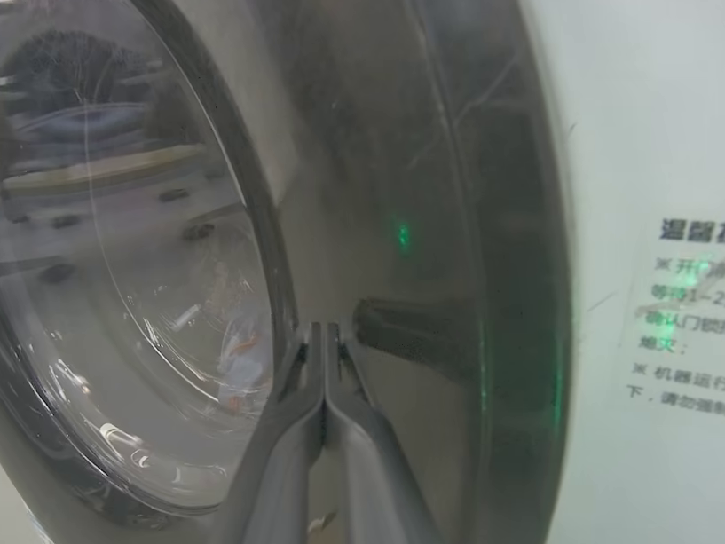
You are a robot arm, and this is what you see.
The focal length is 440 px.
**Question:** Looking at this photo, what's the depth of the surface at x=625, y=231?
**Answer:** 9.5 cm.

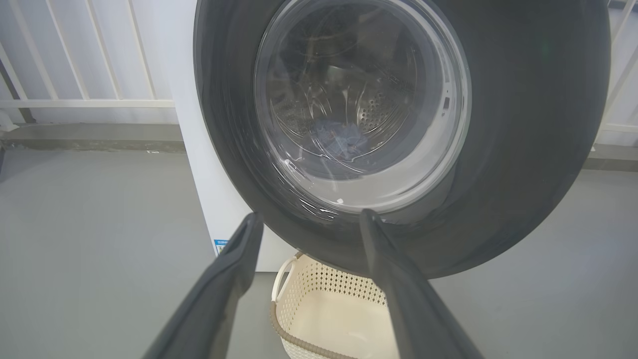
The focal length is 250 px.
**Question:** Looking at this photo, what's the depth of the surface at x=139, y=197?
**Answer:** 90.8 cm.

